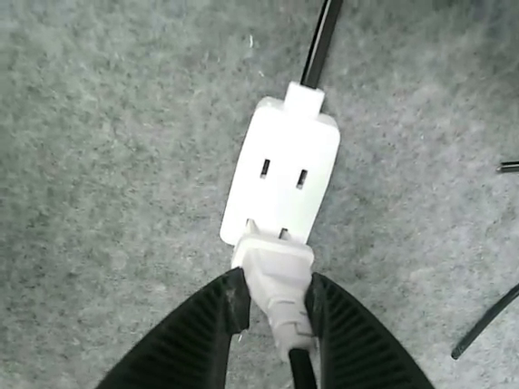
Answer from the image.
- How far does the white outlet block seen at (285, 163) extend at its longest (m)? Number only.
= 0.047
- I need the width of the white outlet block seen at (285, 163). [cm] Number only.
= 2.9
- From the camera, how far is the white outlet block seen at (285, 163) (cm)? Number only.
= 12.7
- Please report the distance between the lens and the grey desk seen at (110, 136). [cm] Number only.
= 13.1
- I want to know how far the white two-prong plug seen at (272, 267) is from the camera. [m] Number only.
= 0.122
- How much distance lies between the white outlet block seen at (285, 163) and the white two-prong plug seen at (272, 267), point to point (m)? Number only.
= 0.033
